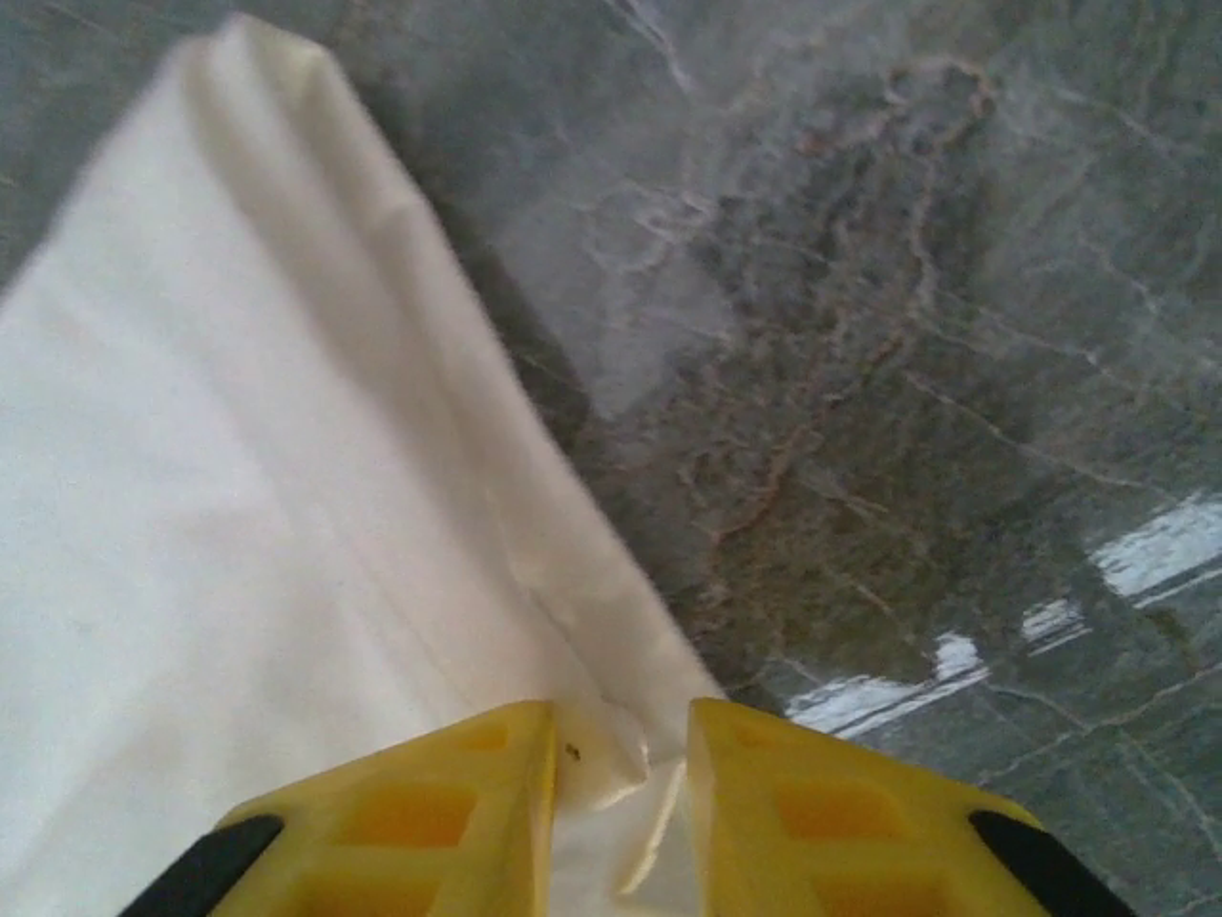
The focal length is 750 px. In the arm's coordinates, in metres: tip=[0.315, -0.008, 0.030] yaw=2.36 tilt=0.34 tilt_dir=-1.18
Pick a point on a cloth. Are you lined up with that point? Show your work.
Cloth: at (302, 539)
Where the gripper would land: (648, 677)
Gap right in the picture ≈ -0.052 m
Gap up in the picture ≈ 0.016 m
Picture right, in the arm's axes = (cos(yaw), sin(yaw)) = (cos(2.36), sin(2.36)) = (-0.710, 0.704)
Picture up, in the arm's axes = (-sin(yaw), cos(yaw)) = (-0.704, -0.710)
Move = gap right × picture right + gap up × picture up = -0.052 × (-0.710, 0.704) + 0.016 × (-0.704, -0.710) = (0.026, -0.048) m
Target = tip + move = (0.315, -0.008) + (0.026, -0.048) = (0.341, -0.056) m
Distance to move = √(0.026² + (-0.048)²) = 0.055 m
Lined up (within 0.02 m)? 0.055 ≥ 0.02, so no
